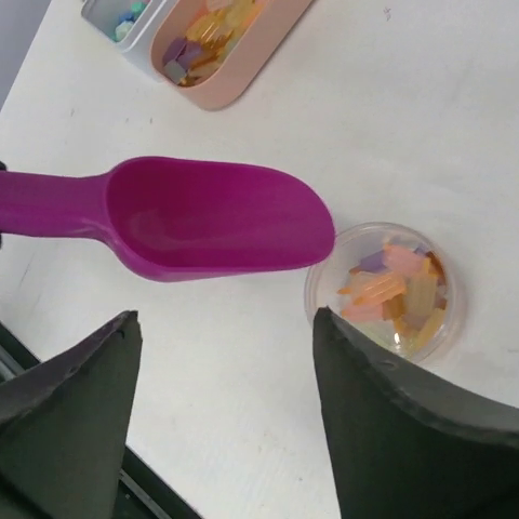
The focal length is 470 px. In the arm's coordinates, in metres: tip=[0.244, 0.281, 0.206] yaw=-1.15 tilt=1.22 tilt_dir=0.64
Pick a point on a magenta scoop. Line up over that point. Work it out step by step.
Magenta scoop: at (196, 221)
Where the gripper would land: (381, 359)
Offset right in the picture ≈ -0.035 m
Offset up in the picture ≈ 0.052 m
Picture right, in the arm's axes = (cos(yaw), sin(yaw)) = (cos(-1.15), sin(-1.15)) = (0.408, -0.913)
Picture up, in the arm's axes = (-sin(yaw), cos(yaw)) = (0.913, 0.408)
Move = offset right × picture right + offset up × picture up = -0.035 × (0.408, -0.913) + 0.052 × (0.913, 0.408) = (0.033, 0.053) m
Goal = tip + move = (0.244, 0.281) + (0.033, 0.053) = (0.277, 0.334) m
Length of the move = √(0.033² + 0.053²) = 0.062 m
Lined up to begin with (within 0.02 m)? 0.062 ≥ 0.02, so no
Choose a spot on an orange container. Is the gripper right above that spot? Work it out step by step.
Orange container: at (211, 94)
Where the gripper would land: (381, 359)
Offset right in the picture ≈ -0.114 m
Offset up in the picture ≈ 0.227 m
Picture right, in the arm's axes = (cos(yaw), sin(yaw)) = (cos(-1.15), sin(-1.15)) = (0.408, -0.913)
Picture up, in the arm's axes = (-sin(yaw), cos(yaw)) = (0.913, 0.408)
Move = offset right × picture right + offset up × picture up = -0.114 × (0.408, -0.913) + 0.227 × (0.913, 0.408) = (0.161, 0.197) m
Goal = tip + move = (0.244, 0.281) + (0.161, 0.197) = (0.405, 0.478) m
Length of the move = √(0.161² + 0.197²) = 0.254 m
Lined up (within 0.02 m)? 0.254 ≥ 0.02, so no
